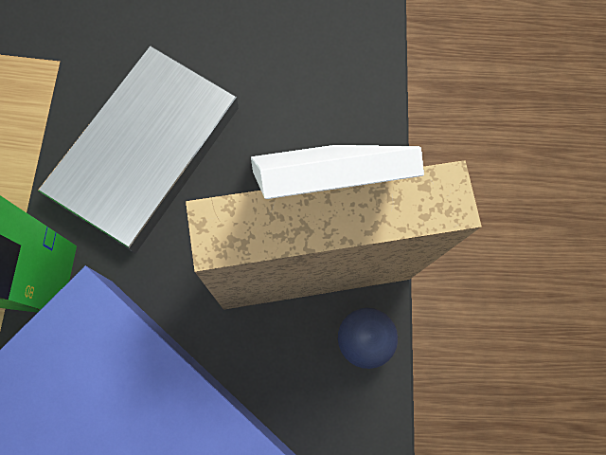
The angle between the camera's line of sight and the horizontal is 76°.
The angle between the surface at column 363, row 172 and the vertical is 68°.
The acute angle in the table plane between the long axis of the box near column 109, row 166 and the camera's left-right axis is 58°.
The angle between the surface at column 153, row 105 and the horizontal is 0°.
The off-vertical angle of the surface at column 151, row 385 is 90°.
